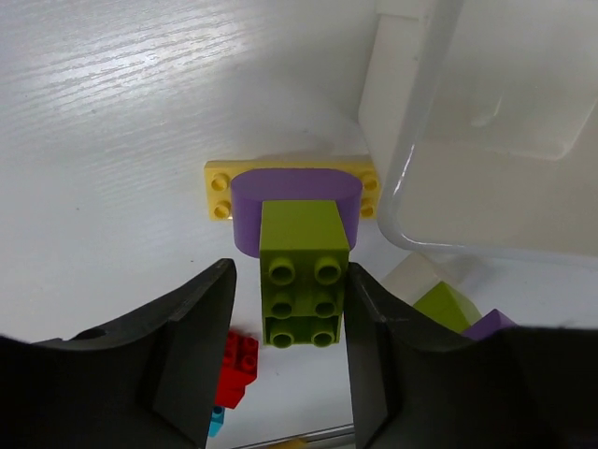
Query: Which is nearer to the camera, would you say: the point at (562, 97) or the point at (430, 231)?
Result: point at (430, 231)
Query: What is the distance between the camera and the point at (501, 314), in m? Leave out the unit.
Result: 0.186
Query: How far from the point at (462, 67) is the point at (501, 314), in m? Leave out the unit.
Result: 0.125
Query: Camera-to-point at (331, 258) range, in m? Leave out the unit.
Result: 0.125
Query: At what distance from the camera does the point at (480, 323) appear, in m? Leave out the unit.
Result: 0.187
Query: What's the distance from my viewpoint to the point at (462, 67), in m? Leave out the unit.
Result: 0.179
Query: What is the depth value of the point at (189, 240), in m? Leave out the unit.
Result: 0.222
